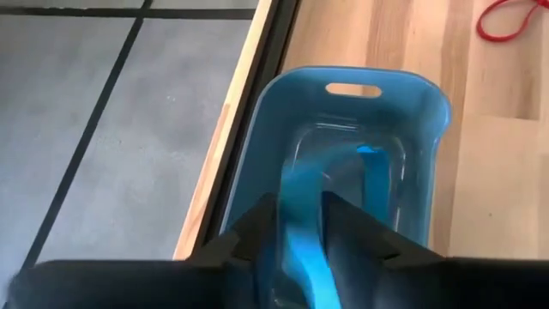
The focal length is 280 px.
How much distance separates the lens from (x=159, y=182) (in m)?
1.265

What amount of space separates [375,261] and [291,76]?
12.7 cm

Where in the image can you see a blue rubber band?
(302, 227)

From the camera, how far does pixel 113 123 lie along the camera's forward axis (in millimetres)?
1450

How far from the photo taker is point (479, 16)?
8.22 inches

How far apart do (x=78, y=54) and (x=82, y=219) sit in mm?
1049

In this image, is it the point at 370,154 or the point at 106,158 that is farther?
the point at 106,158

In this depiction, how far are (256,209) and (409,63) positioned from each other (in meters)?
0.187

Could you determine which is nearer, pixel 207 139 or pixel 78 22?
pixel 207 139

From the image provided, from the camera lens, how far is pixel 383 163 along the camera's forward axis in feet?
0.604

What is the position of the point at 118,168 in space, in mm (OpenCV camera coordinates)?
(-770, 57, 1350)

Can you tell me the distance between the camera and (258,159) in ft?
0.554

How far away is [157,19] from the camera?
1.608m

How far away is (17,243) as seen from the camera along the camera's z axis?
4.517 feet

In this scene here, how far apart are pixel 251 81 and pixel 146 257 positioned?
1189 mm

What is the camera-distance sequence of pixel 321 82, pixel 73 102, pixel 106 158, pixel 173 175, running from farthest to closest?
pixel 73 102
pixel 106 158
pixel 173 175
pixel 321 82

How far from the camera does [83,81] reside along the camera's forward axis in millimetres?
1612

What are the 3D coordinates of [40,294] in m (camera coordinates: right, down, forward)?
(-0.030, 0.018, 0.036)
